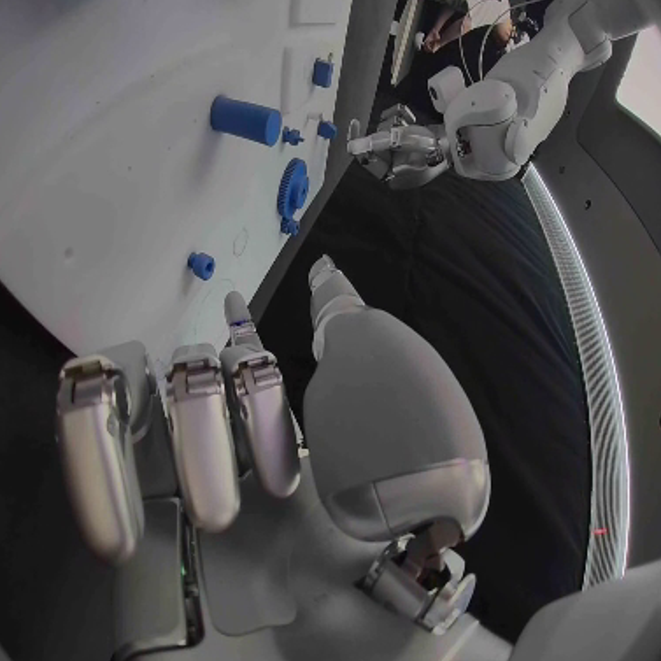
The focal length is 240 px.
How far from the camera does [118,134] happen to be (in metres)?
0.054

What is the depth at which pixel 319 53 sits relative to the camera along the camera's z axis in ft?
0.578

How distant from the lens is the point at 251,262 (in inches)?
9.48

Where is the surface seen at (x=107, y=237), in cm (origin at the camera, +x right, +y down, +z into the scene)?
(-9.1, -3.0, 6.6)

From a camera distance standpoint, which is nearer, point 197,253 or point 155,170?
point 155,170

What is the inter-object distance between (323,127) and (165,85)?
0.847 feet

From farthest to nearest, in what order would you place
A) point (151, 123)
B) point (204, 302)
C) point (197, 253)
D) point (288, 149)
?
point (288, 149), point (204, 302), point (197, 253), point (151, 123)

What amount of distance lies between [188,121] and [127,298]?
7.6 cm

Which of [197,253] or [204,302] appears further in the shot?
[204,302]

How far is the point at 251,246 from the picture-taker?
0.746ft

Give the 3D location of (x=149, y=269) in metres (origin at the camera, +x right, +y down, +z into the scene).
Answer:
(-0.092, -0.025, 0.097)

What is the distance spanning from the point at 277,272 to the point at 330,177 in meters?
0.208

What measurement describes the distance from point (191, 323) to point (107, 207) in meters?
0.112

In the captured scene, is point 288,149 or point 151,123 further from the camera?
point 288,149

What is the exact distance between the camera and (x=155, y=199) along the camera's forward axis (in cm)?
8.5

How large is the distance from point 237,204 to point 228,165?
0.113 ft

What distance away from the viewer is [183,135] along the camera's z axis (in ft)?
0.278

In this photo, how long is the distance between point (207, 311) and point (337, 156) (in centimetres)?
39.4

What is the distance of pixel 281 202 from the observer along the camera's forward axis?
0.803 feet

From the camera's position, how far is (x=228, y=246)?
0.590 ft

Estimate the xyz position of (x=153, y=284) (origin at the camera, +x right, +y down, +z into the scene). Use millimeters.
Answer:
(-95, -19, 103)

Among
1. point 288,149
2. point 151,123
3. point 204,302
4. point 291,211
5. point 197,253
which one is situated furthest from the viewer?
point 291,211

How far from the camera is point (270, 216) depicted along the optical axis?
0.800 feet
